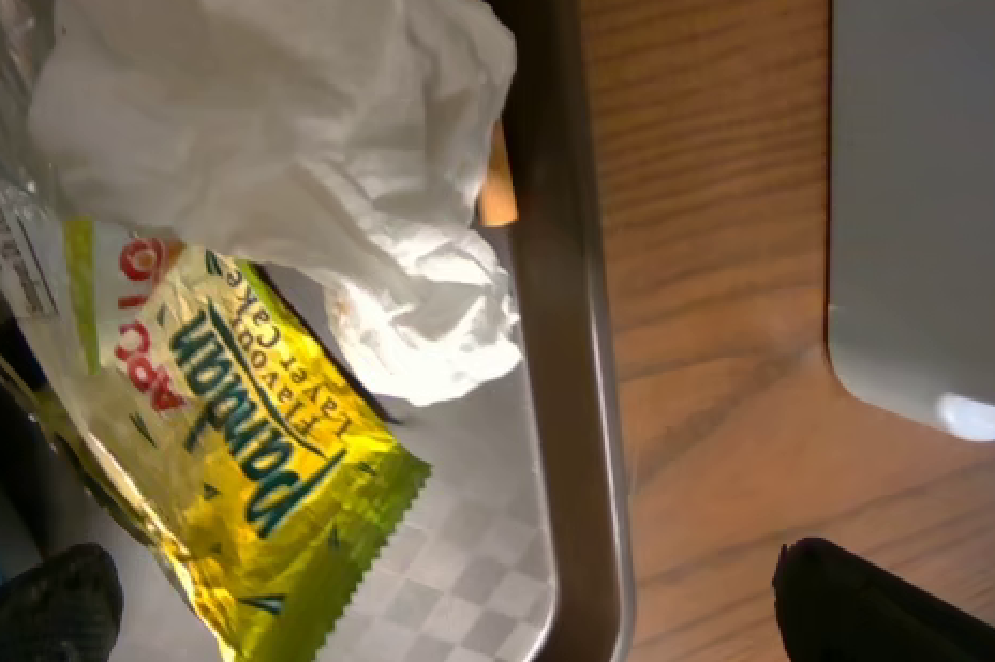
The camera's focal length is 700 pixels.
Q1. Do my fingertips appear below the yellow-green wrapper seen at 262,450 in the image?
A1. yes

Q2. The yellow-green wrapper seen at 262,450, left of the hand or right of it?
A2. left

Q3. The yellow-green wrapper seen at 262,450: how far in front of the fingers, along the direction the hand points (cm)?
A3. 3

